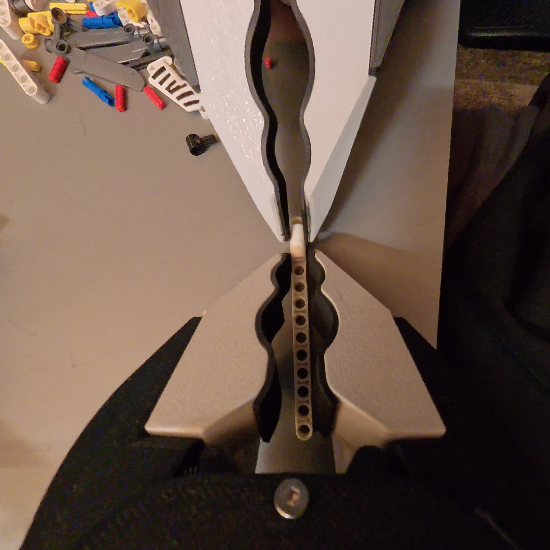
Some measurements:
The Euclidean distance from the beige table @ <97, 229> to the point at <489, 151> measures 29 cm.
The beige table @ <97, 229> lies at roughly 17 cm from the camera.
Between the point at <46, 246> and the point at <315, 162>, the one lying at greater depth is the point at <46, 246>.
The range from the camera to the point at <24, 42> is 20 cm.
